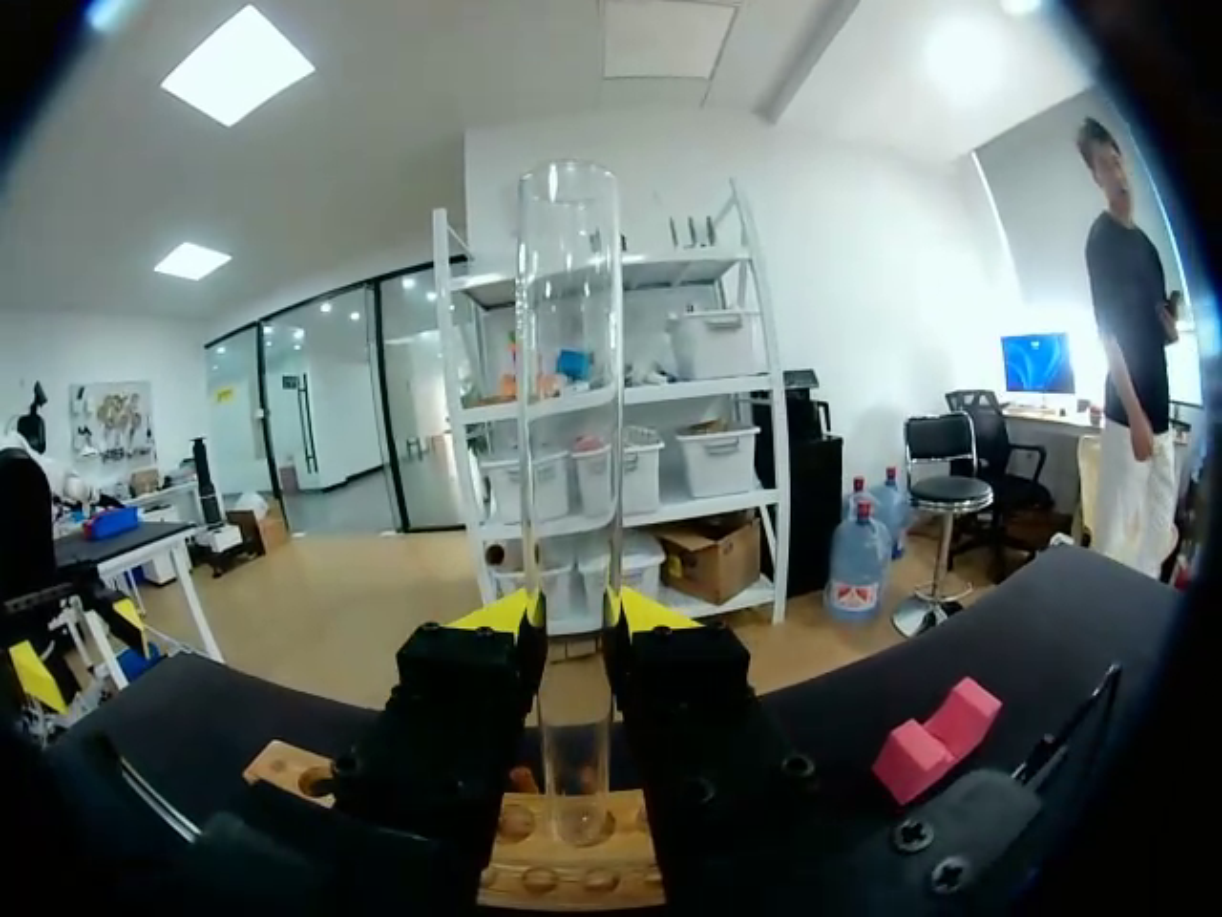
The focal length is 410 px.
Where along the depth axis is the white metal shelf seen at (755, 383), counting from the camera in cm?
130.1

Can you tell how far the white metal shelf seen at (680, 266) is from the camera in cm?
139.9

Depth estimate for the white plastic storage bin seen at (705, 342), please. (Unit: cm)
130.2

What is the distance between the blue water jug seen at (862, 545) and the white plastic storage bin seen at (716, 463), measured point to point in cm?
67.4

